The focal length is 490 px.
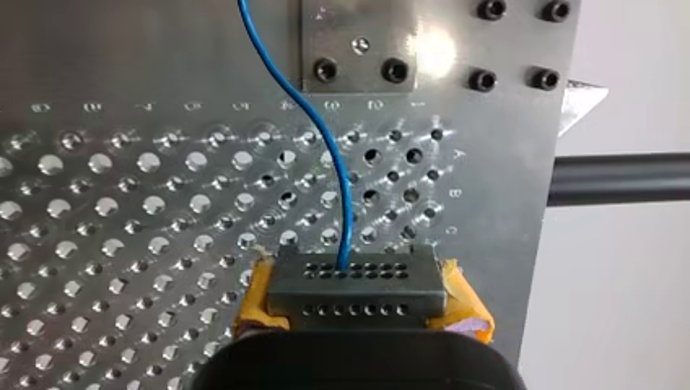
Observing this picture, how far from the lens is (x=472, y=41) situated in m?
0.217

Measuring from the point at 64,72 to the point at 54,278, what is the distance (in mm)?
95

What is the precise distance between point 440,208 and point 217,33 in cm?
13.0

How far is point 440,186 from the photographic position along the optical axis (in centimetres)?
24.0

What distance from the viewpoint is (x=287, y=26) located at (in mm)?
204

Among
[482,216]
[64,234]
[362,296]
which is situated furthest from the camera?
[482,216]

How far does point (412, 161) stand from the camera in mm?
234

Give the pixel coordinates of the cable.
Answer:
[332,147]

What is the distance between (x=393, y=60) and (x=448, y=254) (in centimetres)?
10.4

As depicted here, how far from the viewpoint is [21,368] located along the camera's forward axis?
24.1cm

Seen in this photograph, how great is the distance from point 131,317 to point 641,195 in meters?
0.292

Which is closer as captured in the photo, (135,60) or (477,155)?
(135,60)

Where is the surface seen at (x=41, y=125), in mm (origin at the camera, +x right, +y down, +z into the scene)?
(-127, -34, 204)

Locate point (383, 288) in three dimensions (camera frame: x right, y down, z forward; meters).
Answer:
(0.008, 0.018, 0.111)

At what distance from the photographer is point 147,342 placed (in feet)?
0.809

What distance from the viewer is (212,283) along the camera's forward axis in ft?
0.791

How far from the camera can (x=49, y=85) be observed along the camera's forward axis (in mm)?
199
